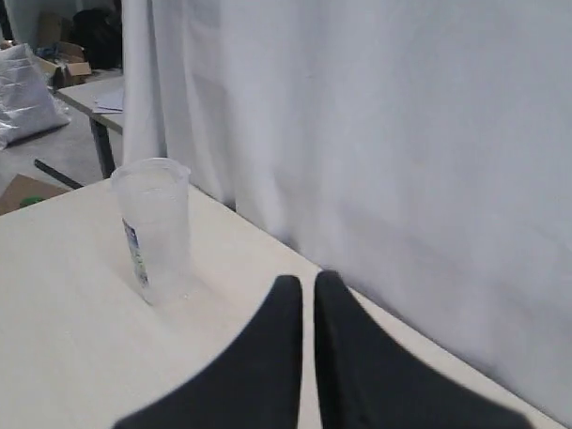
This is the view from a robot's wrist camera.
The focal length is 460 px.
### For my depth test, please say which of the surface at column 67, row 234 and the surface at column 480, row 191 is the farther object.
surface at column 67, row 234

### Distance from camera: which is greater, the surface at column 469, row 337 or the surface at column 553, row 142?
surface at column 469, row 337

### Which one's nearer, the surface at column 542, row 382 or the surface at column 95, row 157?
surface at column 542, row 382

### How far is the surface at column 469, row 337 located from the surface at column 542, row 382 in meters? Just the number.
0.08

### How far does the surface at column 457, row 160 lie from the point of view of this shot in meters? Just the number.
0.47

